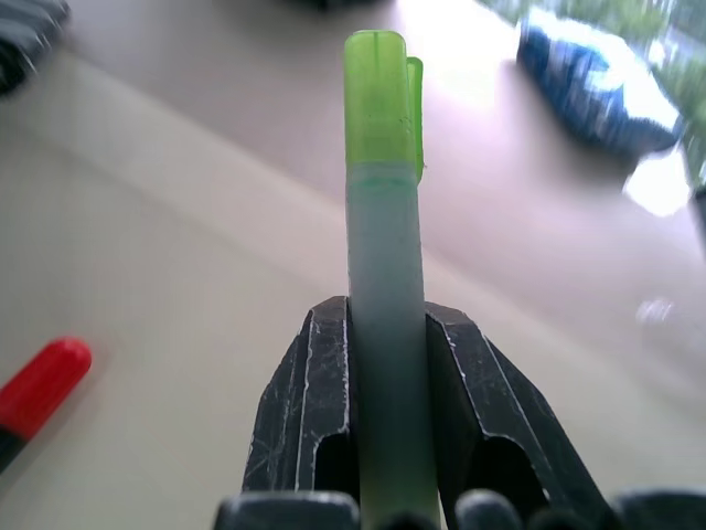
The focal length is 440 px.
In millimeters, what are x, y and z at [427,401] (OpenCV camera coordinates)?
(14, 24, 78)

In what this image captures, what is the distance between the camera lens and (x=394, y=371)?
7.8 cm

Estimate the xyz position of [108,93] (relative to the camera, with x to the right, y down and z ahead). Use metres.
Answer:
(-0.124, -0.089, 0.223)

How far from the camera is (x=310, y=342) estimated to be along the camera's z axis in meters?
0.075

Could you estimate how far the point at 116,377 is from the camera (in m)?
0.156

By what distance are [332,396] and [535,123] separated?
0.421m

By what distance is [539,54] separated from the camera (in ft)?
1.495

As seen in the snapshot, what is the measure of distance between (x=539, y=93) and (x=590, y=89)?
46mm

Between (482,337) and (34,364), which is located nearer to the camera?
(482,337)

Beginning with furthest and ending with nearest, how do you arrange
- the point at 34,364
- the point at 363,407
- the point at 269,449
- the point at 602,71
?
the point at 602,71, the point at 34,364, the point at 363,407, the point at 269,449

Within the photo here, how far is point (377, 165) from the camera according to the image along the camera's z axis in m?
0.095

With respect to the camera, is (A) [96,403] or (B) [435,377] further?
(A) [96,403]

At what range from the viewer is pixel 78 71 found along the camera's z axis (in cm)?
22.2

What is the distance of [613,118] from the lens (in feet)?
1.441

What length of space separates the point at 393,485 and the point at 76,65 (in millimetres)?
254

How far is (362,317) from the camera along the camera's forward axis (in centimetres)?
8.3

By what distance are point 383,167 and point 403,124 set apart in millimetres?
12

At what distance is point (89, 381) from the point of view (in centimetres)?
15.3

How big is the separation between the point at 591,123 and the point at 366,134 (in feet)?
1.425

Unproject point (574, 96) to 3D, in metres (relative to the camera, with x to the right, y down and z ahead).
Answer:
(0.225, -0.168, 0.429)

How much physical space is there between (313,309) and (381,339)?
0.016 m

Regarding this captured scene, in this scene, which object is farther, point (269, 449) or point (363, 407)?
point (363, 407)

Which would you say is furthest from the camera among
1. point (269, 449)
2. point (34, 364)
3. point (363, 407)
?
point (34, 364)
